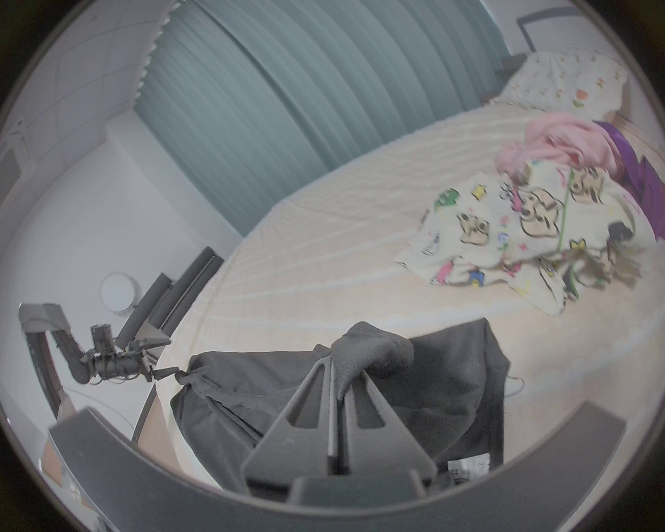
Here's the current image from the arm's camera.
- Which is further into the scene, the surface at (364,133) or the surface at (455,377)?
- the surface at (364,133)
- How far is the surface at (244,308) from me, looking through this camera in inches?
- It's roughly 17.2 in from the lens.
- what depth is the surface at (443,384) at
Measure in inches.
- The surface at (443,384) sits about 4.5 in away.
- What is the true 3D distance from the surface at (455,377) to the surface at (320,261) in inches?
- roughly 12.2 in
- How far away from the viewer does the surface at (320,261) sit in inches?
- It's 14.9 in away.
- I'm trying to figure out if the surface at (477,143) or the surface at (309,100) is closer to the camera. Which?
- The surface at (477,143) is the nearer one.
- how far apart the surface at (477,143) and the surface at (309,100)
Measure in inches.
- About 51.2 in.
